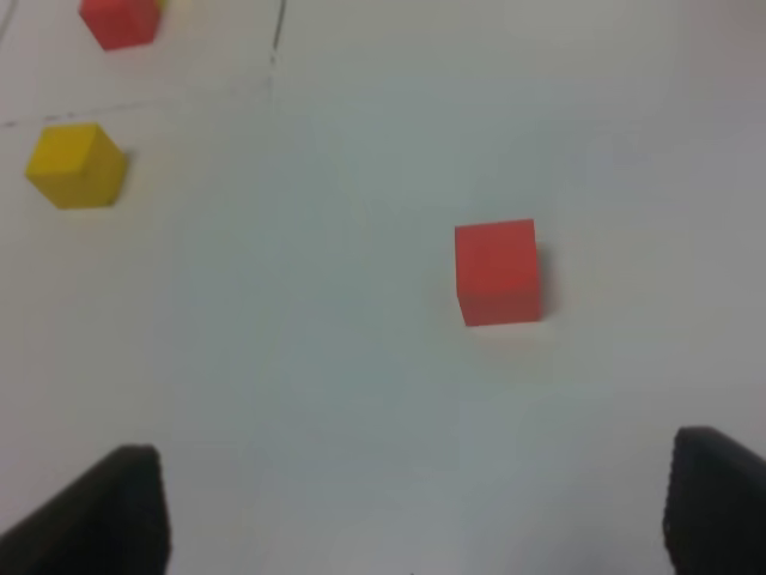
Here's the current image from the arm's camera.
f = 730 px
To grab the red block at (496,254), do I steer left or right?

Right, no doubt.

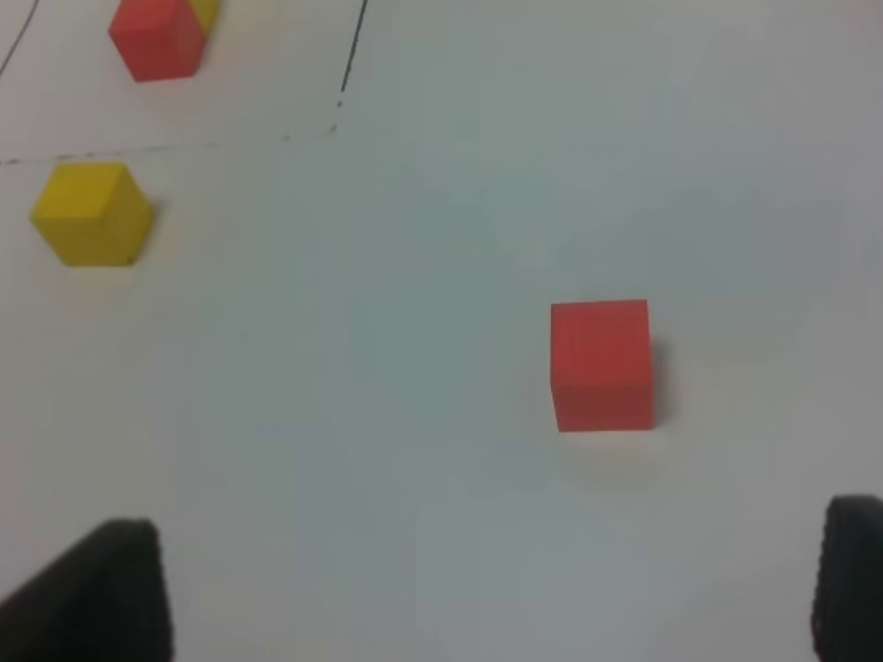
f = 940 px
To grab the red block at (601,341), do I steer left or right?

Right, no doubt.

